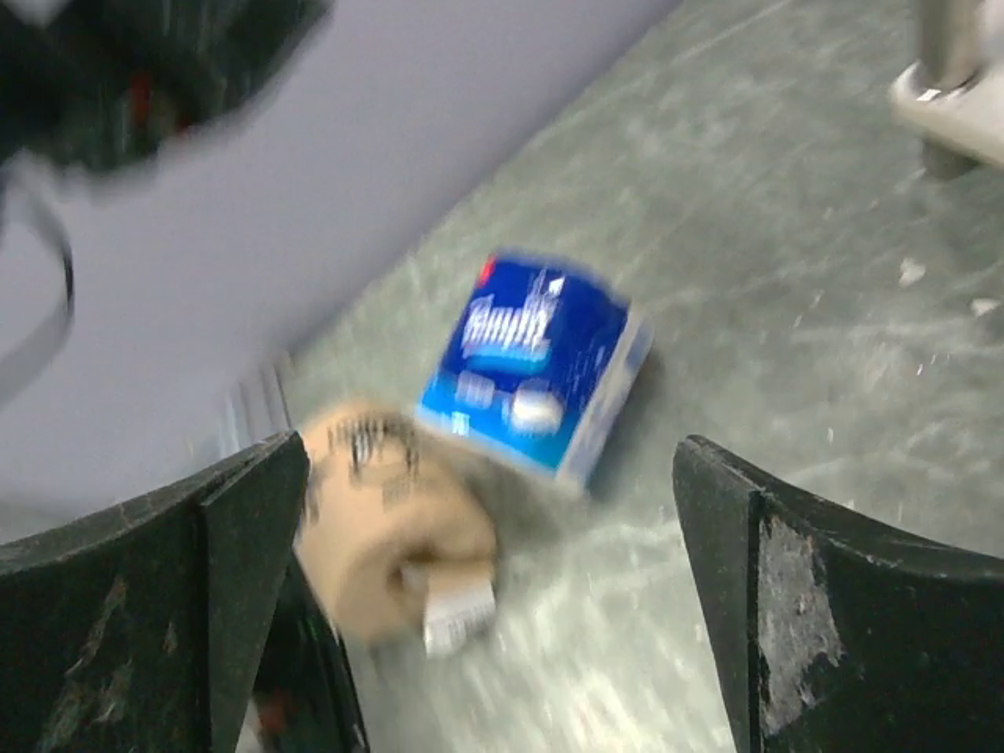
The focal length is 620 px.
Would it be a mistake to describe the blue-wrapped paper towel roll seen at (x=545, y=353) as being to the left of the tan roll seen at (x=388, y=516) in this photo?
Yes.
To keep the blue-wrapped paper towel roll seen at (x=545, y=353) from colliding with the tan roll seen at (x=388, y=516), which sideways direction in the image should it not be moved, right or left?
Left.
